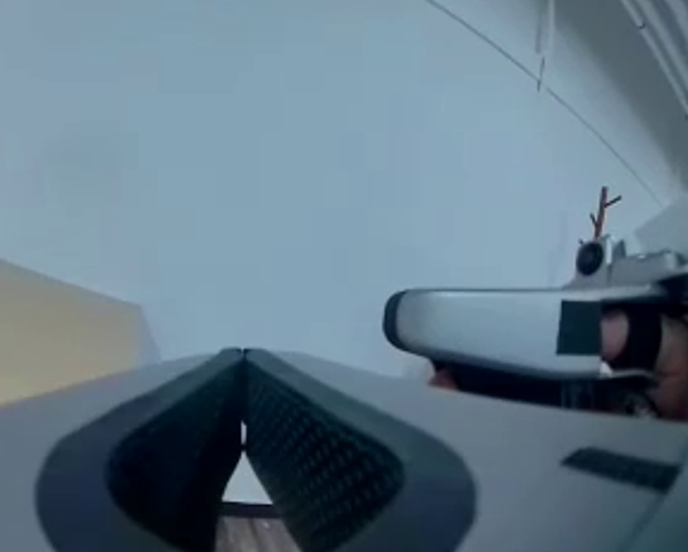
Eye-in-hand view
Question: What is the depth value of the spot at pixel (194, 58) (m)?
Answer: approximately 0.807 m

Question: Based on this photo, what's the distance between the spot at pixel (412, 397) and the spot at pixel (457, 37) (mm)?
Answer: approximately 1540 mm

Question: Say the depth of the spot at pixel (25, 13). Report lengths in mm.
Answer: approximately 531 mm

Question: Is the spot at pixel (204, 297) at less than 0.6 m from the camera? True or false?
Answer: false

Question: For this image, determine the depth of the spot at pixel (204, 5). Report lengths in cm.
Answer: approximately 77.3 cm

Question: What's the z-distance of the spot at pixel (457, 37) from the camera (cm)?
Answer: approximately 123.7 cm

